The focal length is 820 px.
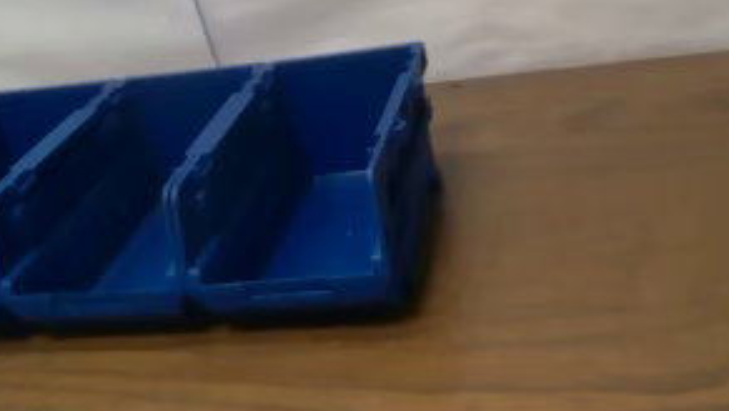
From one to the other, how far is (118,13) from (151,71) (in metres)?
0.048

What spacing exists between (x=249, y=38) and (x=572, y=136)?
252 millimetres

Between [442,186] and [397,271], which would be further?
[442,186]

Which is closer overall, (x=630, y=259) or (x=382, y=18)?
(x=630, y=259)

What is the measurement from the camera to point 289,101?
19.28 inches

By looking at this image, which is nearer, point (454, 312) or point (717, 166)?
point (454, 312)

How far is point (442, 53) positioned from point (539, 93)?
78 mm

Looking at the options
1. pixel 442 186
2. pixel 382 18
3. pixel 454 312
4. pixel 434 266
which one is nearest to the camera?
pixel 454 312

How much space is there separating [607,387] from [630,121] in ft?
0.758

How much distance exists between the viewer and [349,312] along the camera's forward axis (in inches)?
15.85

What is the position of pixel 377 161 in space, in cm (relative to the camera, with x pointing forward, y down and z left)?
(36.3, -1.9, -0.7)

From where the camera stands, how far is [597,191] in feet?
1.465

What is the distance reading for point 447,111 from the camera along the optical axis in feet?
1.890

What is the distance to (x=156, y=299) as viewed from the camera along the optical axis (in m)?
0.399

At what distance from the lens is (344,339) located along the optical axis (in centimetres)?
39.0

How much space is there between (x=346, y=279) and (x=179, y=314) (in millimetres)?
87

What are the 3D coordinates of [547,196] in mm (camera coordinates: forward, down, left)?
(453, -5, -104)

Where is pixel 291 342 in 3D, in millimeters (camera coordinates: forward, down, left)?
(397, 64, 33)

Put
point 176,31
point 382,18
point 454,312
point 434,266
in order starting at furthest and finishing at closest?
point 176,31, point 382,18, point 434,266, point 454,312

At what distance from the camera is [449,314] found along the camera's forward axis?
38.8cm

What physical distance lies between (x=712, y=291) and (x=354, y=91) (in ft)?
0.754

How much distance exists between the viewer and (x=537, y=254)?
1.351ft

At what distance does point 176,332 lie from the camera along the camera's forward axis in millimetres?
425
